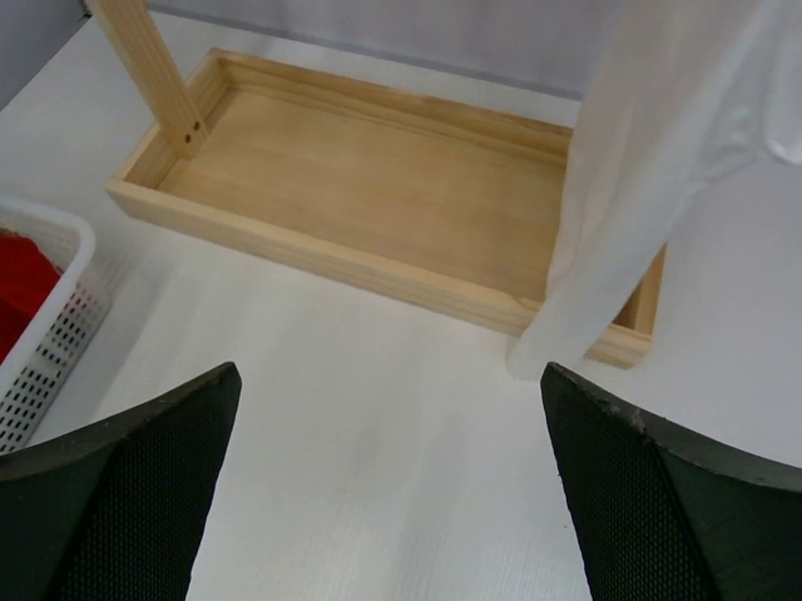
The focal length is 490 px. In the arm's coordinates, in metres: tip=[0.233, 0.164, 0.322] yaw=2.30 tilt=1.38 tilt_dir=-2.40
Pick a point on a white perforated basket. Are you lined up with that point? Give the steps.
White perforated basket: pixel (43, 357)
Where the gripper would land, going straight down: (409, 502)
Error right in the image: about -0.316 m
Error up in the image: about 0.108 m
Image right, in the arm's axes = (cos(yaw), sin(yaw)) = (cos(2.30), sin(2.30)) = (-0.666, 0.746)
Image up, in the arm's axes = (-sin(yaw), cos(yaw)) = (-0.746, -0.666)
Move = error right * image right + error up * image up = -0.316 * (-0.666, 0.746) + 0.108 * (-0.746, -0.666) = (0.130, -0.308) m
New position = tip + move = (0.233, 0.164) + (0.130, -0.308) = (0.363, -0.144) m
Distance to move = sqrt(0.130^2 + (-0.308)^2) = 0.334 m
Lined up (within 0.02 m)? 0.334 >= 0.02, so no
